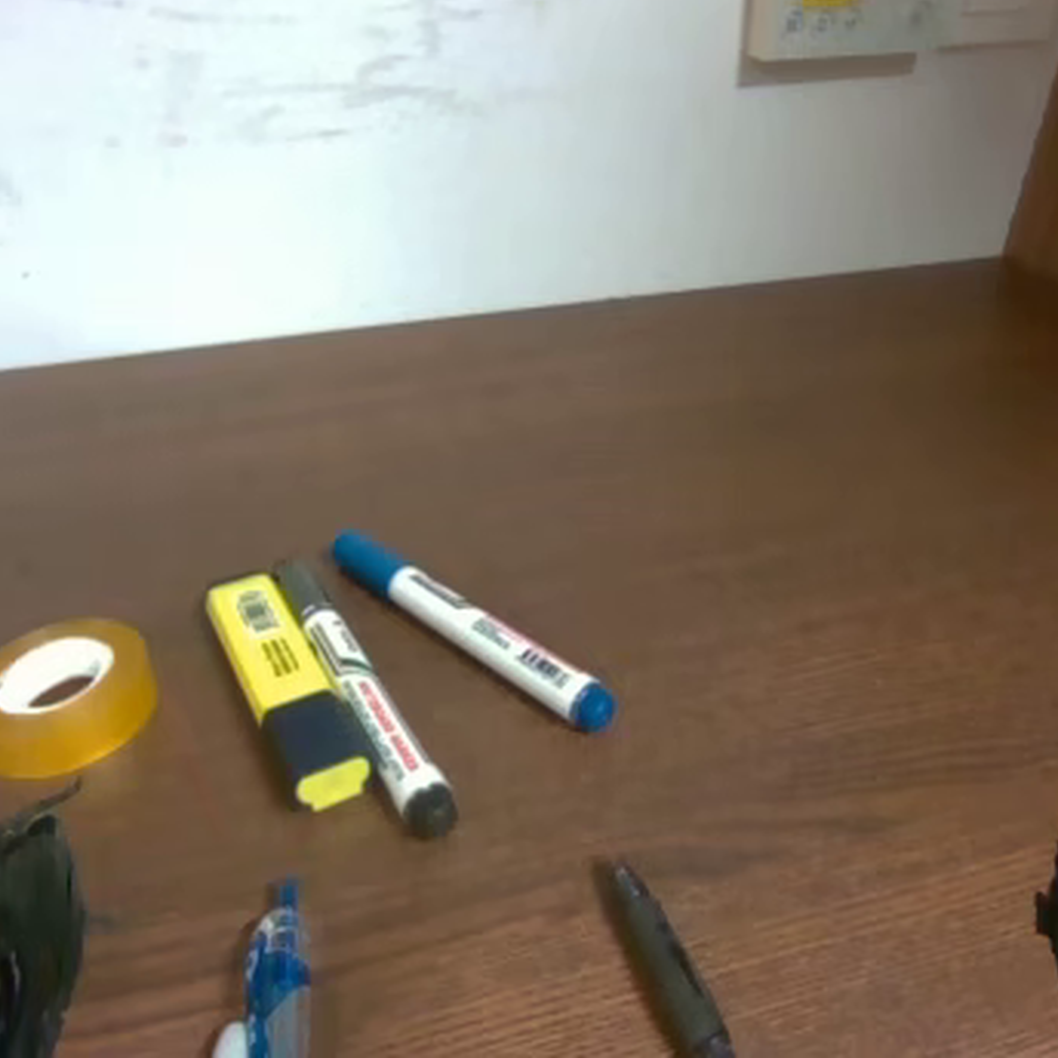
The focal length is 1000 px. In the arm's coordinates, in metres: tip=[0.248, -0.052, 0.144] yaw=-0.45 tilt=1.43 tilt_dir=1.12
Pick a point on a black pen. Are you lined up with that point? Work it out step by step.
Black pen: pixel (687, 1007)
Spot straight below the gripper: below the picture
Gap right in the picture ≈ 0.027 m
Gap up in the picture ≈ 0.076 m
Picture right, in the arm's axes = (cos(yaw), sin(yaw)) = (cos(-0.45), sin(-0.45)) = (0.900, -0.435)
Picture up, in the arm's axes = (-sin(yaw), cos(yaw)) = (0.435, 0.900)
Move = gap right · picture right + gap up · picture up = 0.027 · (0.900, -0.435) + 0.076 · (0.435, 0.900) = (0.057, 0.057) m
Goal = tip + move = (0.248, -0.052) + (0.057, 0.057) = (0.305, 0.005) m
Distance to move = √(0.057² + 0.057²) = 0.081 m
Lined up (within 0.02 m)? 0.081 ≥ 0.02, so no
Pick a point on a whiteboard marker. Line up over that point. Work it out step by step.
Whiteboard marker: pixel (564, 687)
Spot straight below the gripper: below the picture
Gap right in the picture ≈ -0.005 m
Gap up in the picture ≈ 0.180 m
Picture right, in the arm's axes = (cos(yaw), sin(yaw)) = (cos(-0.45), sin(-0.45)) = (0.900, -0.435)
Picture up, in the arm's axes = (-sin(yaw), cos(yaw)) = (0.435, 0.900)
Move = gap right · picture right + gap up · picture up = -0.005 · (0.900, -0.435) + 0.180 · (0.435, 0.900) = (0.074, 0.164) m
Goal = tip + move = (0.248, -0.052) + (0.074, 0.164) = (0.322, 0.112) m
Distance to move = √(0.074² + 0.164²) = 0.180 m
Lined up before moving (within 0.02 m)? 0.180 ≥ 0.02, so no
